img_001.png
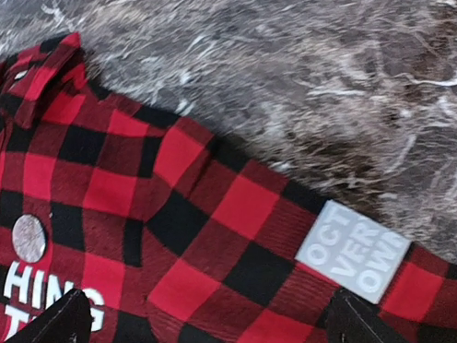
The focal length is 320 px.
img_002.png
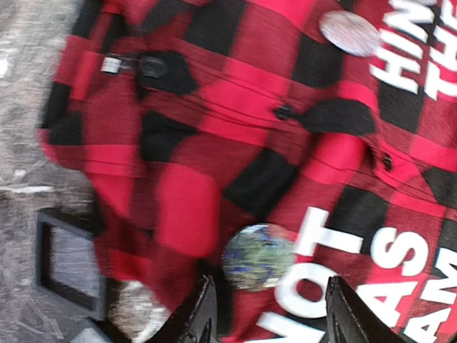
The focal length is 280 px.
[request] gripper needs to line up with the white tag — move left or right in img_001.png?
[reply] right
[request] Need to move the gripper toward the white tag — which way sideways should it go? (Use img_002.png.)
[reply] left
